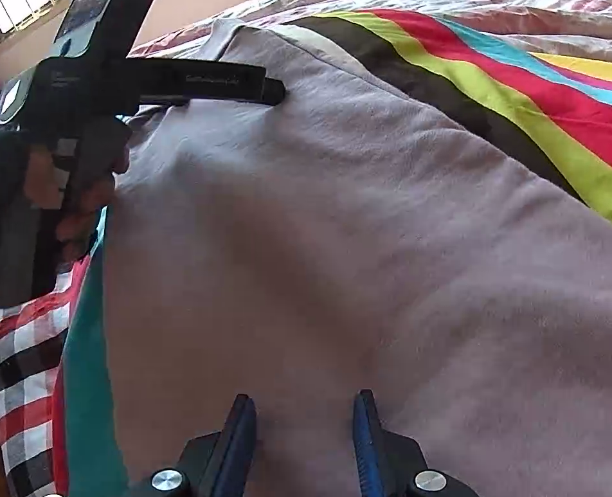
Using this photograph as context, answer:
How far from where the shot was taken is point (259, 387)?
0.134 meters

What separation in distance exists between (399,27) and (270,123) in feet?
0.761

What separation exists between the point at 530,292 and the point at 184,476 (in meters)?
0.124

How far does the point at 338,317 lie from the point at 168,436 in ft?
0.257

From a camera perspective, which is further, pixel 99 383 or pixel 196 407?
pixel 99 383

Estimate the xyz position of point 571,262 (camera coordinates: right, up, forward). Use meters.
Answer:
(0.103, -0.002, 0.130)

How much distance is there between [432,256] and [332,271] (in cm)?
4.0

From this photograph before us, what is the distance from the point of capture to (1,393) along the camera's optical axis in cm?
42.4

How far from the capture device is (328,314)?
146mm

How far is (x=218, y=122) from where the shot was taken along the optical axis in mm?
258

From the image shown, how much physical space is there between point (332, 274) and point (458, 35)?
0.375 m

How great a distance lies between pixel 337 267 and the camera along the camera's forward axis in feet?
0.513

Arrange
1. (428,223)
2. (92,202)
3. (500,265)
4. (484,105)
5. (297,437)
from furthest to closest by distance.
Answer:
1. (484,105)
2. (92,202)
3. (428,223)
4. (500,265)
5. (297,437)

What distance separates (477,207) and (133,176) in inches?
8.51

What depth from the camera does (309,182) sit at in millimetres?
194

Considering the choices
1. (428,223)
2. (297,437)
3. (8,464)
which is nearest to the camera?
(297,437)

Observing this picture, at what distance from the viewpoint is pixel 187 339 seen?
0.508ft

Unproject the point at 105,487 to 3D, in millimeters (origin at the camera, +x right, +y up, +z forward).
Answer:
(-93, -103, 138)

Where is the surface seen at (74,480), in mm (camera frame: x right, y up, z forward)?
(-115, -107, 144)

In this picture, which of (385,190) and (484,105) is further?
(484,105)

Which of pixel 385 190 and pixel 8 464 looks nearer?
pixel 385 190

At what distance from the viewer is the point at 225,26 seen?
0.323 meters

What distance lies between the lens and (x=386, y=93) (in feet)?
0.729
